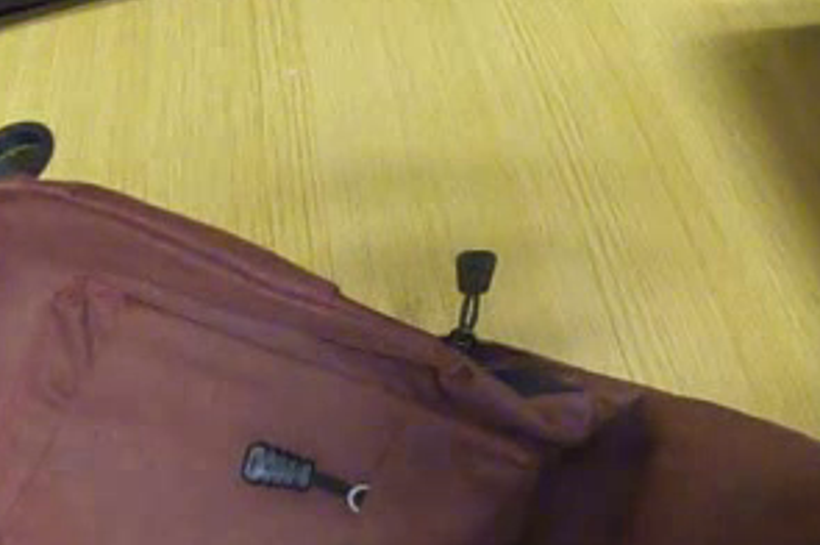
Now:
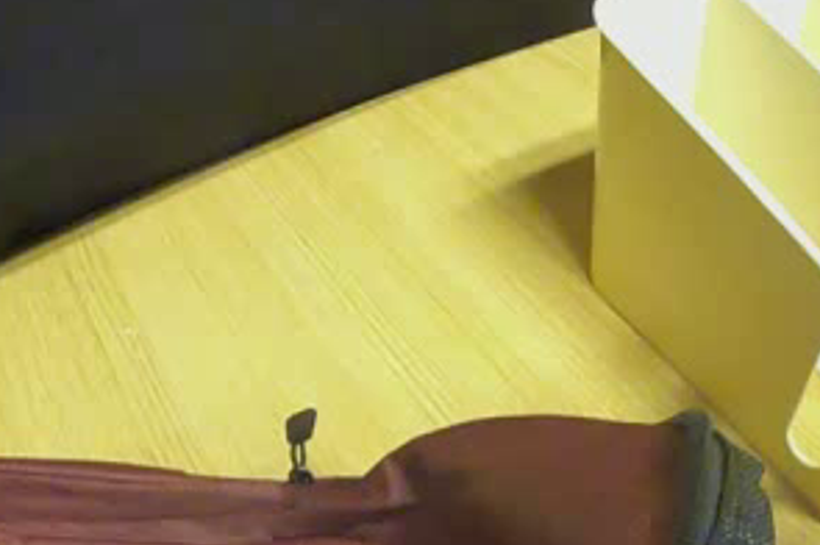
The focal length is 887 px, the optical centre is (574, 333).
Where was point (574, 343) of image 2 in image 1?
[779, 223]
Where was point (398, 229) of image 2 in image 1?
[624, 42]
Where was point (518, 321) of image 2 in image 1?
[725, 178]
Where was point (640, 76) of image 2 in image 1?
out of view
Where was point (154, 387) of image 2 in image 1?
[295, 154]
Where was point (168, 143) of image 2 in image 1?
out of view
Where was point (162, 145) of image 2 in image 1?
out of view
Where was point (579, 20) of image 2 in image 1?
out of view
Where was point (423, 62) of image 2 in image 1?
out of view
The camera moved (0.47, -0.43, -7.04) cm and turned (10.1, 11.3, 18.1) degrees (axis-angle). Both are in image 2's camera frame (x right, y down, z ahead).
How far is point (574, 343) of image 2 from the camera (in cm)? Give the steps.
Same point in image 1: (779, 223)
Lens distortion: too large to triangulate
Depth by eye ≈ 49.9 cm
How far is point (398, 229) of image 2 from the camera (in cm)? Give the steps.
Same point in image 1: (624, 42)
Lens distortion: too large to triangulate
Depth by eye ≈ 54.9 cm
